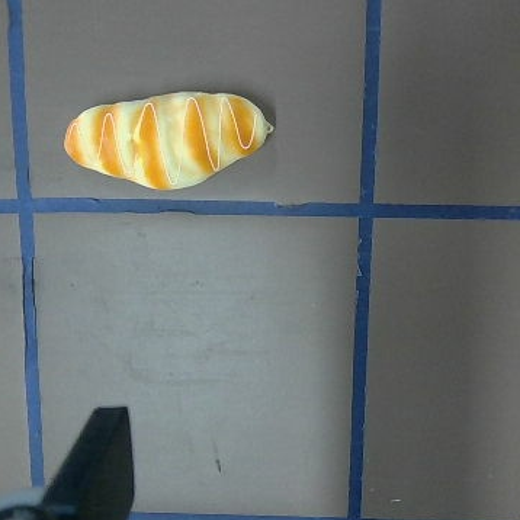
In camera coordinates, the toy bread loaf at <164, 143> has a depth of 43.2 centimetres.
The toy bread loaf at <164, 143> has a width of 5.9 centimetres.
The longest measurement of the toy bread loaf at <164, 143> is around 13.2 centimetres.
